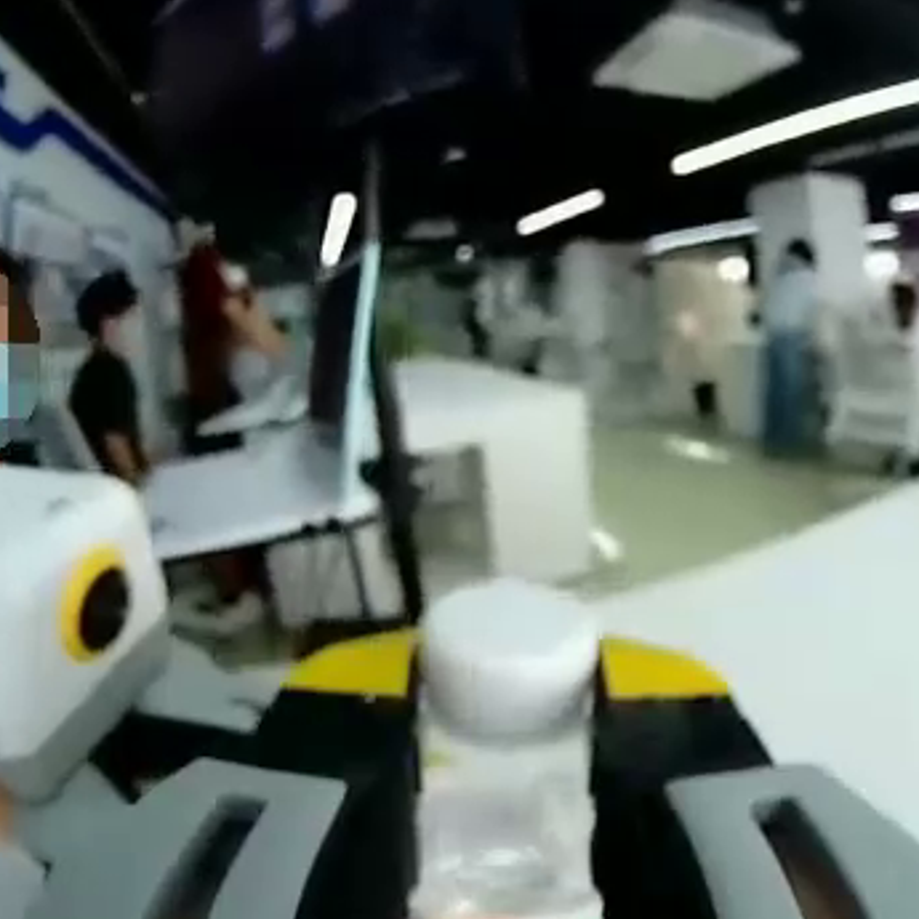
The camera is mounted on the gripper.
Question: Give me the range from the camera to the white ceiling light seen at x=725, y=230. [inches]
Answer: 199.5 inches

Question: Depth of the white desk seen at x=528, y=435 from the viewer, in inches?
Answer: 78.4 inches

